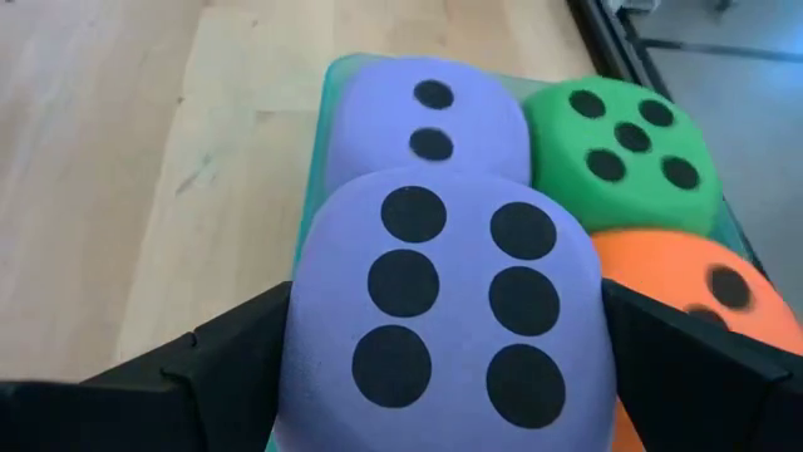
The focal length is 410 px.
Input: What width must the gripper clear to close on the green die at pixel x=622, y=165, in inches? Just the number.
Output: 3.0
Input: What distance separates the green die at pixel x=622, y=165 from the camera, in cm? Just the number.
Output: 15.8
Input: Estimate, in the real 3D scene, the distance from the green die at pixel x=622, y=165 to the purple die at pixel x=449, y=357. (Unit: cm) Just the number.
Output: 12.0
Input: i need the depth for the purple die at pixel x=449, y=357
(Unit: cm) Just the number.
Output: 8.2
